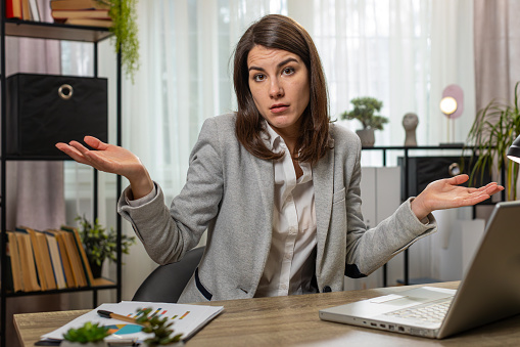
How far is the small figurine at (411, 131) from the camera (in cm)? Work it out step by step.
Edge pixels: (410, 112), (410, 146)
Physical size ≈ 17.8 cm
Size in pixels = 146 - 112 = 34 px
Focal length ≈ 620 px
Distance from the camera = focal length * physical size / size in pixels = 620 * 17.8 / 34 = 324.6 cm
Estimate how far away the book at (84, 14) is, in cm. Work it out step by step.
Edge pixels: (51, 14), (108, 14)
Physical size ≈ 23.5 cm
Size in pixels = 108 - 51 = 57 px
Distance from the camera = focal length * physical size / size in pixels = 620 * 23.5 / 57 = 255.6 cm
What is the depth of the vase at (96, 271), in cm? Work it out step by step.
Edge pixels: (94, 262), (94, 278)
Physical size ≈ 7.0 cm
Size in pixels = 278 - 262 = 16 px
Distance from the camera = focal length * physical size / size in pixels = 620 * 7.0 / 16 = 271.2 cm
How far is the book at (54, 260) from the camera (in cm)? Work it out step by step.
Edge pixels: (49, 234), (63, 288)
Physical size ≈ 23.1 cm
Size in pixels = sqrt((63 - 49)^2 + (288 - 234)^2) = 56 px
Distance from the camera = focal length * physical size / size in pixels = 620 * 23.1 / 56 = 255.8 cm
